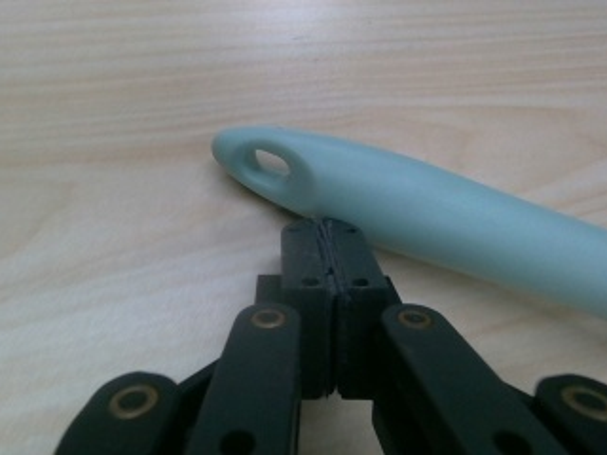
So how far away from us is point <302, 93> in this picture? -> The distance between the lens and point <302, 93> is 139 millimeters.
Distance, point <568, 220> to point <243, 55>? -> The distance separating point <568, 220> and point <243, 55> is roughly 109 millimeters.
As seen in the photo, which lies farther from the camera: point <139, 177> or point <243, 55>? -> When point <139, 177> and point <243, 55> are compared by camera distance, the farther is point <243, 55>.
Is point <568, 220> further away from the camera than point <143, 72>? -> nope
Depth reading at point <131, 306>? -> From where the picture was taken, point <131, 306> is about 105 millimeters away.
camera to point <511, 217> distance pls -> In this image, the depth of point <511, 217> is roughly 87 millimeters.
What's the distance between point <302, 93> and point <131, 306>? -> The distance of point <302, 93> from point <131, 306> is about 86 millimeters.
